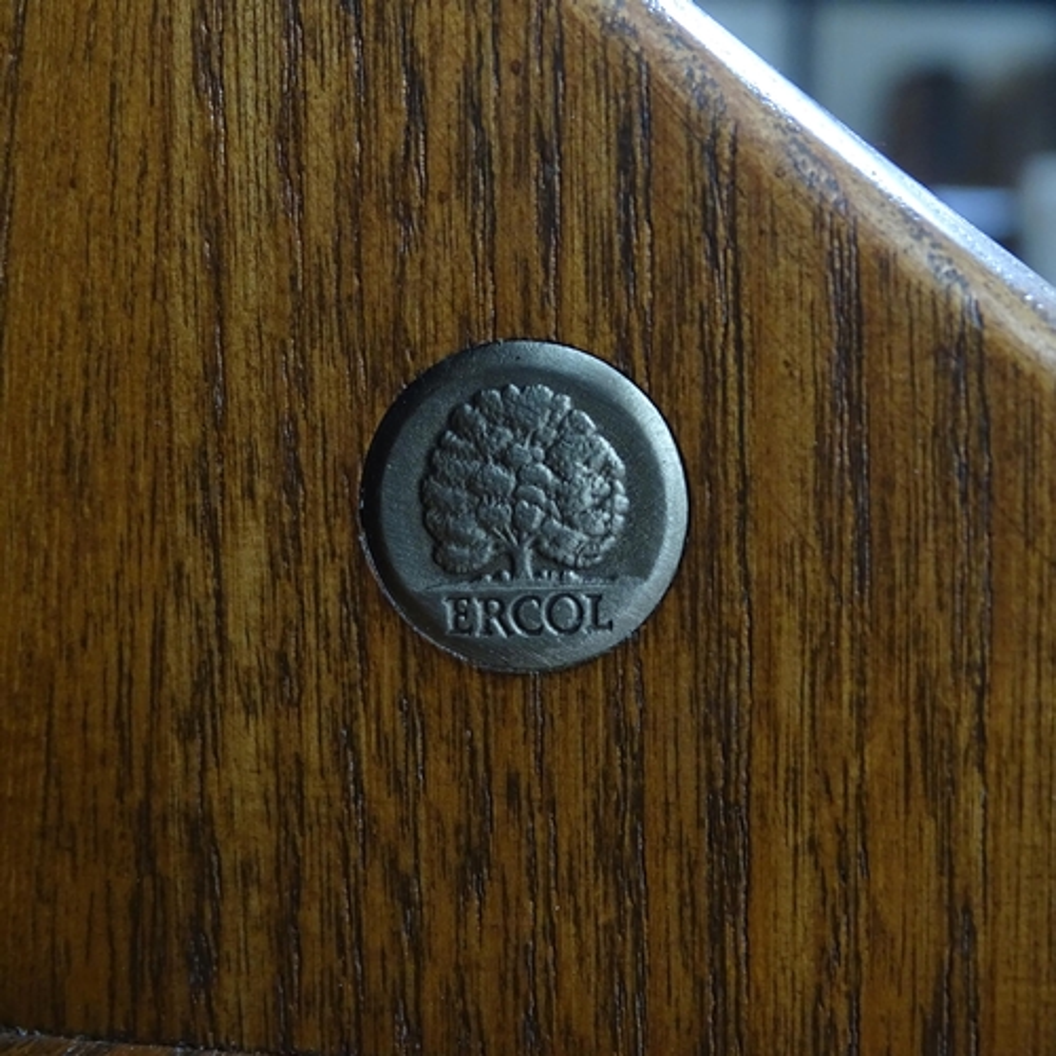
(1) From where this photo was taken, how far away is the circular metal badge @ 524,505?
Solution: 13.1 cm
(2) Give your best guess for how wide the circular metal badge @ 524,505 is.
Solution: 1.9 cm
